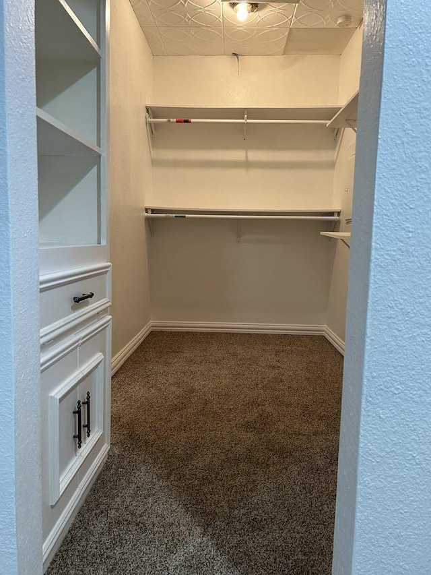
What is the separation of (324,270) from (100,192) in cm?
258

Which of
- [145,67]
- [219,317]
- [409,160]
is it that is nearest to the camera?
[409,160]

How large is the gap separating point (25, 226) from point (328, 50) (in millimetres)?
3334

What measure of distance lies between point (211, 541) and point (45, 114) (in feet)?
3.92

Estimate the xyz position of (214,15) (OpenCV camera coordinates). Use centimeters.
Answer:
(-1, -185, 268)

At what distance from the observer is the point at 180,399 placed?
2.09 meters

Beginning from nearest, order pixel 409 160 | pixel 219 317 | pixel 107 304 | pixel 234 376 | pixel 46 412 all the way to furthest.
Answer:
pixel 409 160 → pixel 46 412 → pixel 107 304 → pixel 234 376 → pixel 219 317

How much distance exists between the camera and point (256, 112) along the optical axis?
3260 millimetres

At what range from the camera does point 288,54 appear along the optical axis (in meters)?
3.28

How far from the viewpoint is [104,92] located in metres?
1.35

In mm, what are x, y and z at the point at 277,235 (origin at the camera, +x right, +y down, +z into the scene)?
(558, -465, 3531)

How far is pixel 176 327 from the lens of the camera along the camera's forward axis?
366cm

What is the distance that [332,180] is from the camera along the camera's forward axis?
345 centimetres

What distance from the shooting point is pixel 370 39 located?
645 mm

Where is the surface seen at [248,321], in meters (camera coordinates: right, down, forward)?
(0.30, 0.32, 3.64)

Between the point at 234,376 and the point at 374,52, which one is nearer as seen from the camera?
the point at 374,52

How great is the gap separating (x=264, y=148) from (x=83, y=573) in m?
3.22

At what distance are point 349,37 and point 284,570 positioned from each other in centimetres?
337

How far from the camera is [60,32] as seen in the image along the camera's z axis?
1.17 meters

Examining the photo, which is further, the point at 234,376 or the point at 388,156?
the point at 234,376

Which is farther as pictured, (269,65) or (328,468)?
(269,65)

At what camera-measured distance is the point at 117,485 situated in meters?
1.34

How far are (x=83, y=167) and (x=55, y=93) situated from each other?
263 millimetres
